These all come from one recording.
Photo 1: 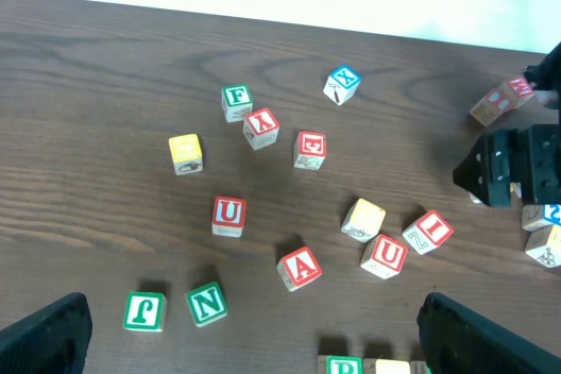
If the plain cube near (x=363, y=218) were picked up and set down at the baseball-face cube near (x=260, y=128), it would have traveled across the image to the left.
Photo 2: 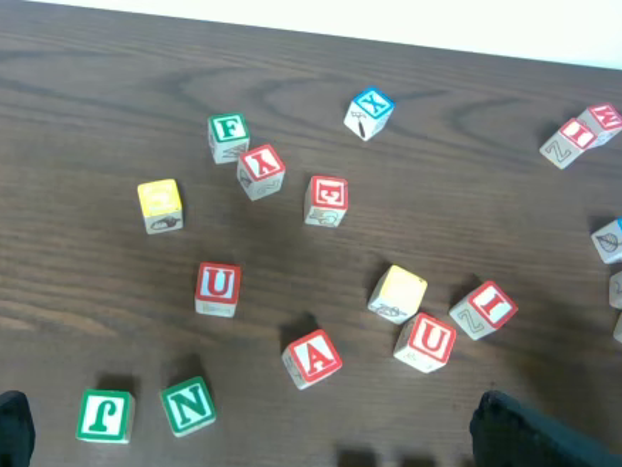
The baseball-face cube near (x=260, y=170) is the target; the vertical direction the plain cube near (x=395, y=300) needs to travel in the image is up.
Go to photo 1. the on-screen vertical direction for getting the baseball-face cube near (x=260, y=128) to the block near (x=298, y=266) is down
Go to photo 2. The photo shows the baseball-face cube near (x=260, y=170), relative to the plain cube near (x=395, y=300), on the left.
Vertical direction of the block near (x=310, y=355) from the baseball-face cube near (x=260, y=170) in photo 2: down
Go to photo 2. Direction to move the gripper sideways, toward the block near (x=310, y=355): right.
